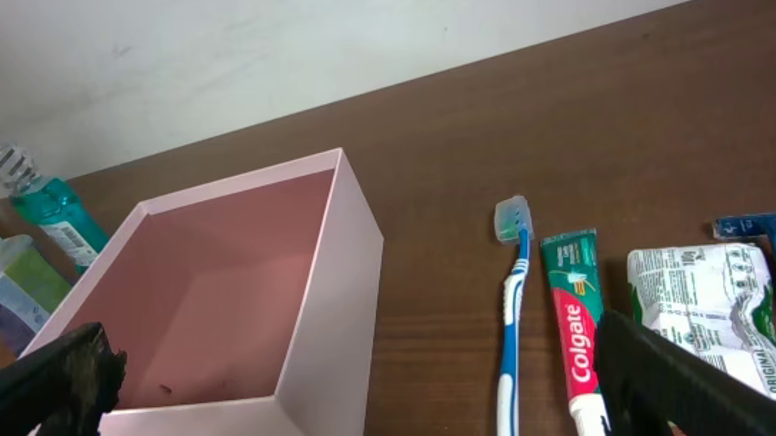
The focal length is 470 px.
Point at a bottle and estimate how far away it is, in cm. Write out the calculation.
Pixel: (43, 197)
Edge pixels: (28, 220), (65, 183)
Size in pixels = √((65 − 28)² + (220 − 183)²) = 52 px
Physical size ≈ 5.0 cm
Depth = focal length × physical size / size in pixels = 470 × 5.0 / 52 = 45.2 cm
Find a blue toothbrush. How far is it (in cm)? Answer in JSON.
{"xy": [513, 215], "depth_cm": 32.8}
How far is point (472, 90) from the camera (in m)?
0.534
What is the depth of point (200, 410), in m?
0.208
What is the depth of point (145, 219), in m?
0.392
